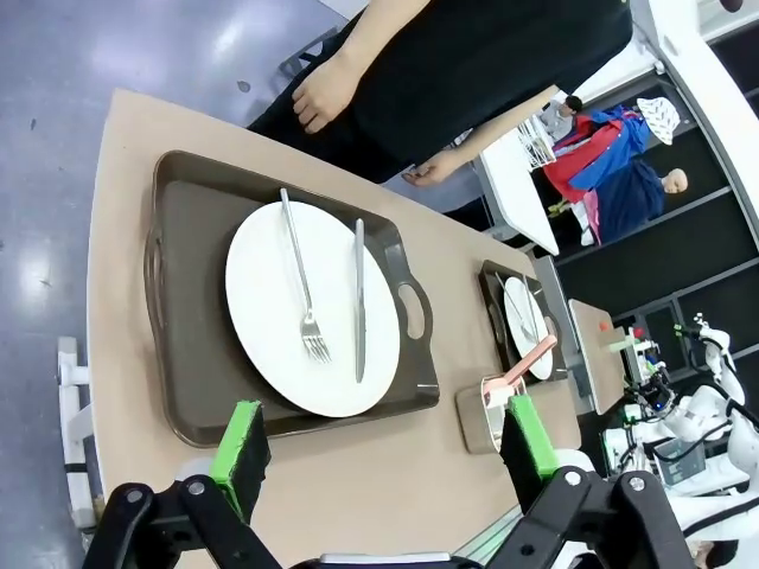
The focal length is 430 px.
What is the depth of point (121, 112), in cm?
37.6
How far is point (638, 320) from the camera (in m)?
4.020
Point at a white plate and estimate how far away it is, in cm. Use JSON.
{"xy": [265, 293], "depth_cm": 43.4}
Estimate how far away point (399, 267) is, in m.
0.650
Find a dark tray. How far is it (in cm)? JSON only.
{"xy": [204, 196], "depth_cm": 43.1}
